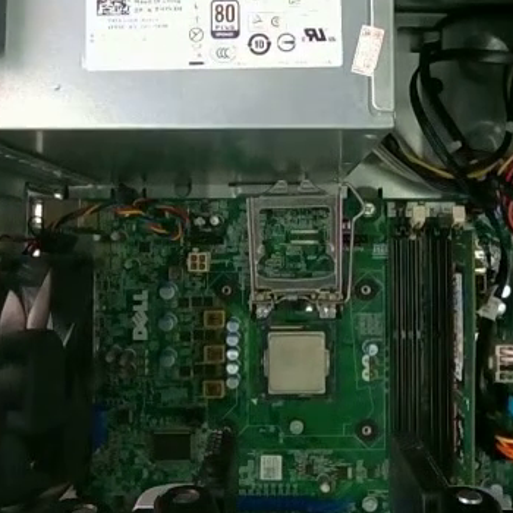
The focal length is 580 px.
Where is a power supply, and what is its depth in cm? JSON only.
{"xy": [182, 12], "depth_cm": 17.6}
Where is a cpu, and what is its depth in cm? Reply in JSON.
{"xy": [296, 365], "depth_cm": 30.6}
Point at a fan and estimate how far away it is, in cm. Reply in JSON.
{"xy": [35, 378], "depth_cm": 20.5}
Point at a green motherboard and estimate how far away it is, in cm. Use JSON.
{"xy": [167, 378], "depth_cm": 31.1}
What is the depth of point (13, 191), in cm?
26.1
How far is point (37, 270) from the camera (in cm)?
23.5
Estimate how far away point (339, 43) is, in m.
0.177
